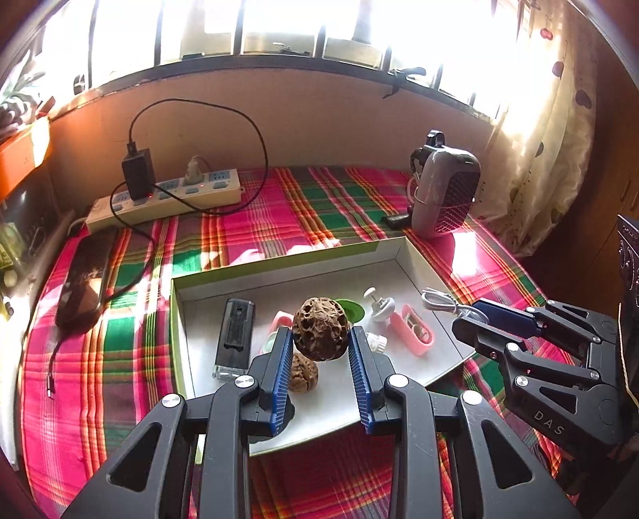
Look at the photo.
Tell me whether the walnut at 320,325 is left or right of the power strip in the image.
right
The white shallow box at 391,265 is staying where it is; to get the walnut there, must it go farther from the camera or closer to it?
farther
The power strip is where the white shallow box at 391,265 has to end up. Which way does it move, left or right?
left
Is the walnut less than 56 mm wide? True or false?
true
